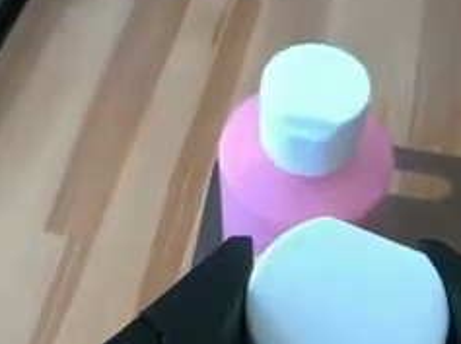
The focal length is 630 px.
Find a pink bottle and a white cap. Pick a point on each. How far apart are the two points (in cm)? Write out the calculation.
Pink bottle: at (306, 156), depth ≈ 16.2 cm
White cap: at (316, 80), depth ≈ 15.9 cm
Difference across the image ≈ 1.9 cm
Depth difference = 16.2 − 15.9 = 0.3 cm
Straight-line distance = √(difference across the image² + depth difference²) = √(1.9² + 0.3²) = 1.9 cm
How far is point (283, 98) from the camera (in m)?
0.158
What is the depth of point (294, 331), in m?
0.080
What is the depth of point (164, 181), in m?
0.333
